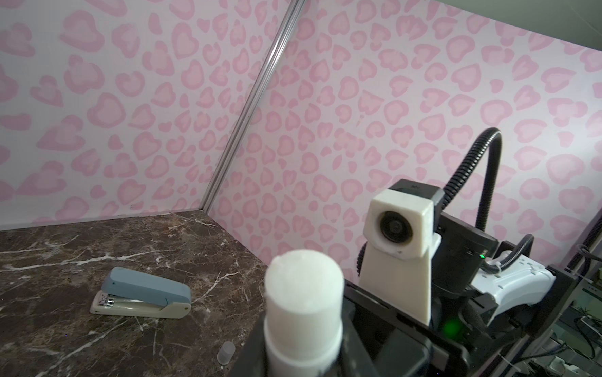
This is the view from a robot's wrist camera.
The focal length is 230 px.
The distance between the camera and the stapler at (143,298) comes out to 0.397 m.
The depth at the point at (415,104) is 0.697 m.
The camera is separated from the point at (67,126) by 0.451 m.
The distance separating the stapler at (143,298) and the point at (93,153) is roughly 0.334 m.
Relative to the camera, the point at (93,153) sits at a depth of 0.510 m.
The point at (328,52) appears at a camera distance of 0.781 m.
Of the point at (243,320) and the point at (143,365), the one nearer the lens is the point at (143,365).
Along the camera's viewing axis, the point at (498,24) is 0.632 m out.
